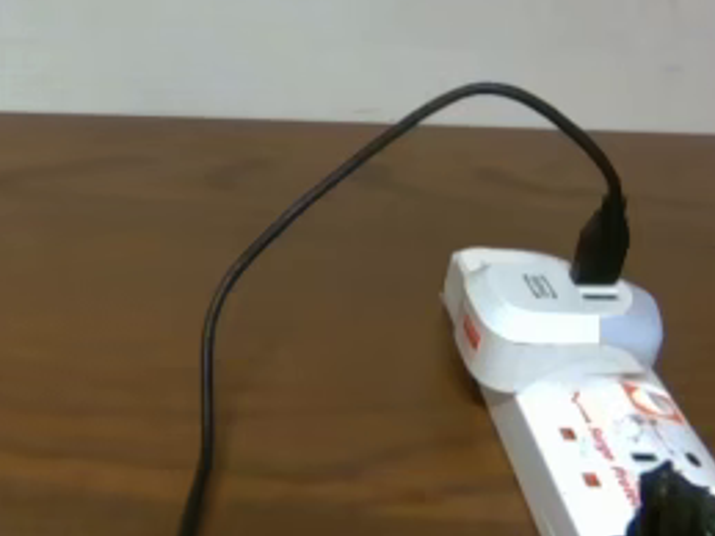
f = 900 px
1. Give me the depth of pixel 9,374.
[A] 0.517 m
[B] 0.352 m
B
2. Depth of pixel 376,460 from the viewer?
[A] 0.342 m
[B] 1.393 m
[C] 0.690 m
A
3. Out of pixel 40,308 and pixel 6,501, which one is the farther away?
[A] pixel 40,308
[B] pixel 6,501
A
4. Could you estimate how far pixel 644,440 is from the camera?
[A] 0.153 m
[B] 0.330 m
B
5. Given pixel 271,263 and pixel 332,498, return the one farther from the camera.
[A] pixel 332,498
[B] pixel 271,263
B
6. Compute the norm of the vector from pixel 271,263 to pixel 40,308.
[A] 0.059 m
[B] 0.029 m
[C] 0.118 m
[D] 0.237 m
C
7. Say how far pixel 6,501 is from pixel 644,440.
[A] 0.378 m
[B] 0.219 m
B
